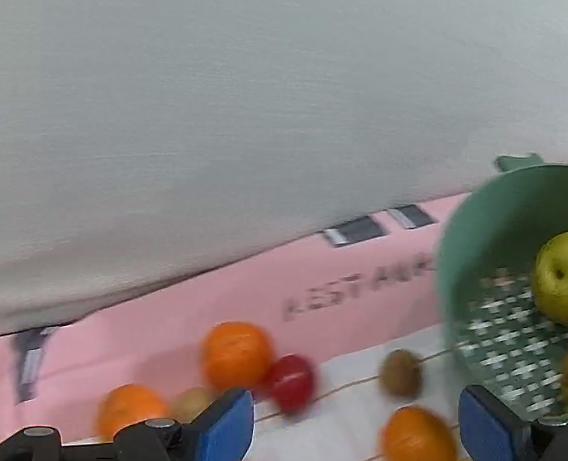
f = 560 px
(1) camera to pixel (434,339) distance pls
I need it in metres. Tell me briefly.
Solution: Pixel (434,339) appears at a camera distance of 0.349 metres.
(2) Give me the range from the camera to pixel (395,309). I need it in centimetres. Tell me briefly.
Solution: Pixel (395,309) appears at a camera distance of 36.8 centimetres.
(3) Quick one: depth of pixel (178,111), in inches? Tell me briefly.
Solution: The z-distance from the camera to pixel (178,111) is 14.6 inches.
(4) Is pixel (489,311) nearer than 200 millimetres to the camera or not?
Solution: Nope
